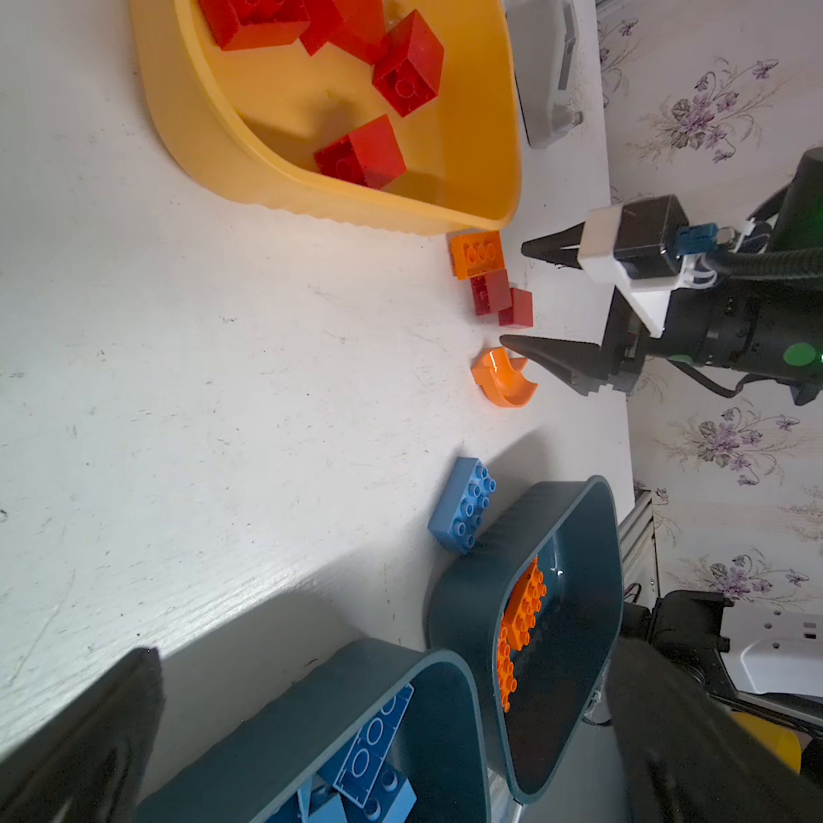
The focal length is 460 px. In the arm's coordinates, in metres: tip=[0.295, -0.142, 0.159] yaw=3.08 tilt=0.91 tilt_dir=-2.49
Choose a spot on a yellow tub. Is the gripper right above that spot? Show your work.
Yellow tub: pixel (255, 164)
Where the gripper would land: (139, 553)
Gap right in the picture ≈ 0.018 m
Gap up in the picture ≈ 0.146 m
Picture right, in the arm's axes = (cos(yaw), sin(yaw)) = (cos(3.08), sin(3.08)) = (-0.998, 0.062)
Picture up, in the arm's axes = (-sin(yaw), cos(yaw)) = (-0.062, -0.998)
Move = gap right · picture right + gap up · picture up = 0.018 · (-0.998, 0.062) + 0.146 · (-0.062, -0.998) = (-0.027, -0.145) m
Goal = tip + move = (0.295, -0.142) + (-0.027, -0.145) = (0.268, -0.287) m
Distance to move = √((-0.027)² + (-0.145)²) = 0.147 m
Lined up (within 0.02 m)? 0.147 ≥ 0.02, so no
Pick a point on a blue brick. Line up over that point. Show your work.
Blue brick: pixel (465, 498)
Where the gripper would land: (139, 553)
Gap right in the picture ≈ 0.225 m
Gap up in the picture ≈ 0.005 m
Picture right, in the arm's axes = (cos(yaw), sin(yaw)) = (cos(3.08), sin(3.08)) = (-0.998, 0.062)
Picture up, in the arm's axes = (-sin(yaw), cos(yaw)) = (-0.062, -0.998)
Move = gap right · picture right + gap up · picture up = 0.225 · (-0.998, 0.062) + 0.005 · (-0.062, -0.998) = (-0.225, 0.009) m
Goal = tip + move = (0.295, -0.142) + (-0.225, 0.009) = (0.070, -0.133) m
Distance to move = √((-0.225)² + 0.009²) = 0.225 m
Lined up to begin with (within 0.02 m)? 0.225 ≥ 0.02, so no
